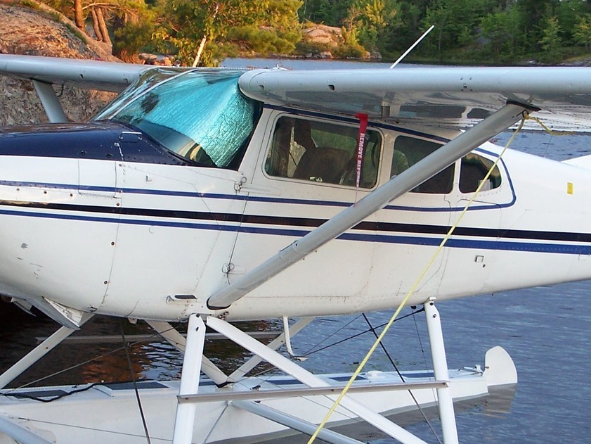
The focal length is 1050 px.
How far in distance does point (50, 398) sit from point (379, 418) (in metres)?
2.64

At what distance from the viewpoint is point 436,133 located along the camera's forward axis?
7032mm

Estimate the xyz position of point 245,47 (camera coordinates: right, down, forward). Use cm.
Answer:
(-102, -354, 2177)

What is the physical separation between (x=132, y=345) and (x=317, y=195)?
5.94 meters

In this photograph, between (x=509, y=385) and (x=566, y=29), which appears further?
(x=566, y=29)

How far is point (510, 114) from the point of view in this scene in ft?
18.4

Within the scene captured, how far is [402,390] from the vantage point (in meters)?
8.29

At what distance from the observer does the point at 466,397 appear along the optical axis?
10008mm

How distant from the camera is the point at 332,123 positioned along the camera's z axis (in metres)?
6.62

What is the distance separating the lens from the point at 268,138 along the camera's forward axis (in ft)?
21.0

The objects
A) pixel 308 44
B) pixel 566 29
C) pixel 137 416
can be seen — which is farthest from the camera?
pixel 566 29

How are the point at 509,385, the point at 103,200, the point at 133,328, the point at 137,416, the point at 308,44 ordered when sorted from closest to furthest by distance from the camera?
the point at 103,200 → the point at 137,416 → the point at 509,385 → the point at 133,328 → the point at 308,44

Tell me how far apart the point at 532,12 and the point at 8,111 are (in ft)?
137

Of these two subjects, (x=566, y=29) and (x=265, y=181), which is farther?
(x=566, y=29)

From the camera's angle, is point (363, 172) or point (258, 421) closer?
point (363, 172)

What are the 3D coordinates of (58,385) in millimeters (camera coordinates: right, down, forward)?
(-2049, 1416, 8995)

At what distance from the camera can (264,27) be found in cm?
2134

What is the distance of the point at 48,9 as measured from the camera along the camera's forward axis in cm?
2095

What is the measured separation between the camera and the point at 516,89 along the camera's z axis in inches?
210

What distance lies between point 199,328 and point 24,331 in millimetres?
6625

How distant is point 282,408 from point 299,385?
1.11 ft

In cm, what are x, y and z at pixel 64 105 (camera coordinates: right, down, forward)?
(-377, -188, 1730)

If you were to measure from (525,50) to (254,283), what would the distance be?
4644cm
